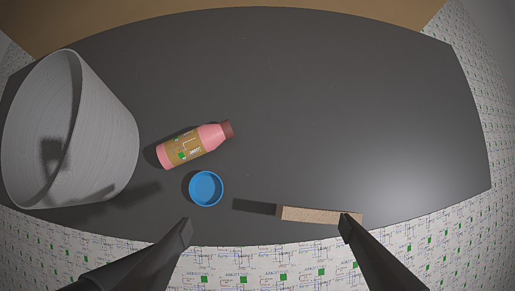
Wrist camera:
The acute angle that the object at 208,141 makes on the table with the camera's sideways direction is 24 degrees.
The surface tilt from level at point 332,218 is 0 degrees.
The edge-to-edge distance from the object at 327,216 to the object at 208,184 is 8.7 cm.
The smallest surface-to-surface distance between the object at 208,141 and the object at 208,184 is 2.4 cm.
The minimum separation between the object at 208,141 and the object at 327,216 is 12.7 cm.
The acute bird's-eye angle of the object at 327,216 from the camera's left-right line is 9 degrees.
